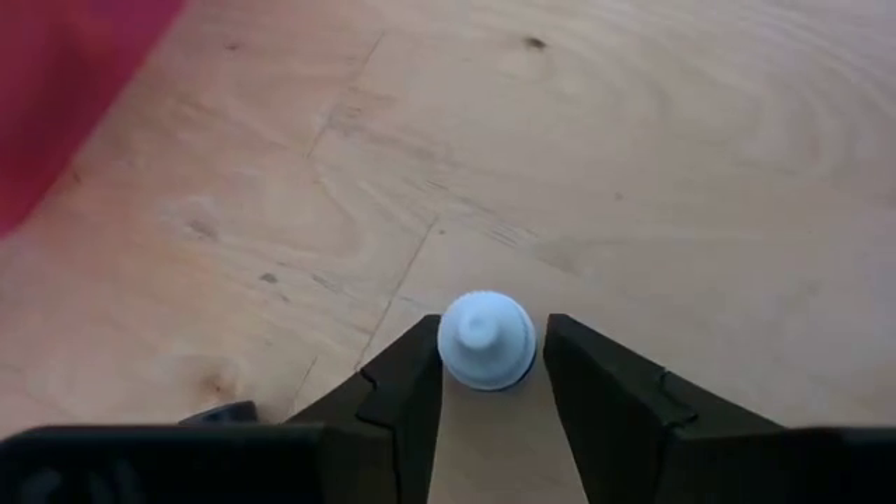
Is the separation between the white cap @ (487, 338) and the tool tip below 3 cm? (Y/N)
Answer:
Y
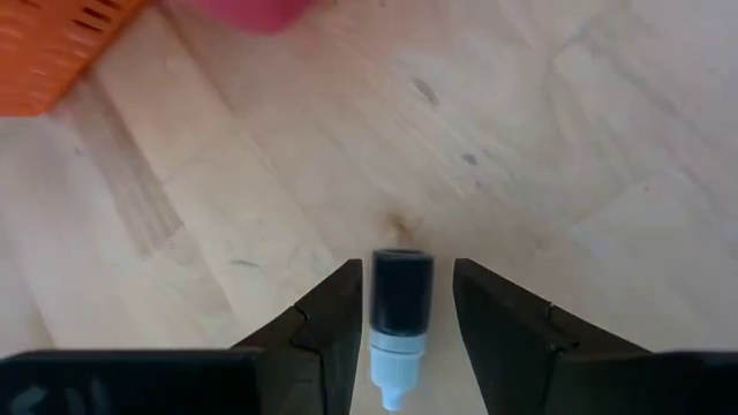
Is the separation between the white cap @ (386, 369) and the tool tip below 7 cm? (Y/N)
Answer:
Y
